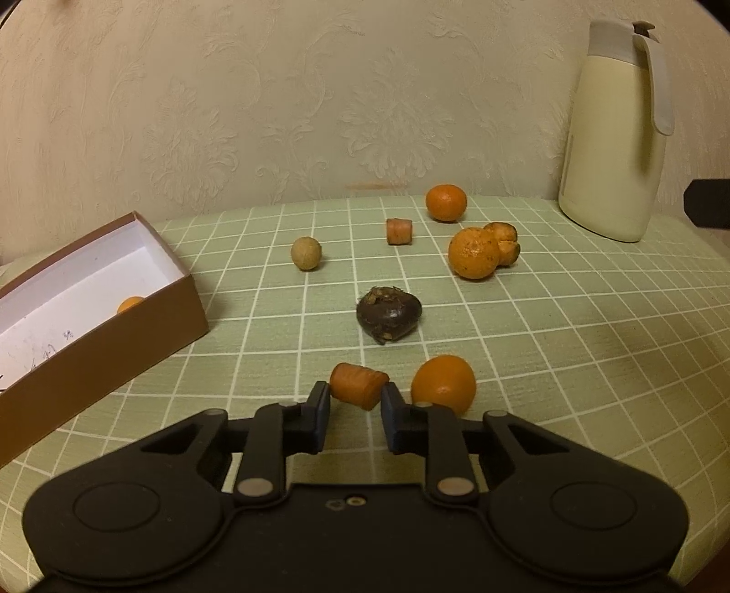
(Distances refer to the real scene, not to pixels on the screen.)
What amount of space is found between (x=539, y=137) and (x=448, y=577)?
46.4cm

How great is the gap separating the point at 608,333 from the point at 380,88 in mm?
328

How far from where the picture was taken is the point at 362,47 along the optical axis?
11.33 inches

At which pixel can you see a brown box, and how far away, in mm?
[105, 297], 246 mm

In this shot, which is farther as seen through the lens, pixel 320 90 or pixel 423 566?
pixel 320 90

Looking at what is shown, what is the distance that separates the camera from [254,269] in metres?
0.27

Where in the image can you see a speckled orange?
[473,253]

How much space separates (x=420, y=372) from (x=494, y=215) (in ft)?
0.85

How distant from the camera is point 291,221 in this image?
0.34 m

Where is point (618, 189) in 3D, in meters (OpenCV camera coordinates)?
(0.277, -0.127, 0.264)

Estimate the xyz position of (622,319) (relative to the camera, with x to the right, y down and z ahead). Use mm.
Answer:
(202, 8, 201)

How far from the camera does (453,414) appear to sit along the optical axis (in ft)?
0.30

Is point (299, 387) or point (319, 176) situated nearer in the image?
point (299, 387)

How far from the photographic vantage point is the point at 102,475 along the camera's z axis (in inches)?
2.02

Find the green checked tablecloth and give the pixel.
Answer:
(570, 346)

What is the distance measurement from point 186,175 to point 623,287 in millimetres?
487

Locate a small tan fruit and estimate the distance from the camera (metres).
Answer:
(306, 252), 0.247 metres

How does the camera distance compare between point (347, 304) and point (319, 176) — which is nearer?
point (347, 304)

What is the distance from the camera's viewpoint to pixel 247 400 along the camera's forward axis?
166 millimetres

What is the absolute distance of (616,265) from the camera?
258mm

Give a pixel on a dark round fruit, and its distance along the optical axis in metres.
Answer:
(388, 314), 0.188 metres

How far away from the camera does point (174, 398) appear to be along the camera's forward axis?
0.17 m
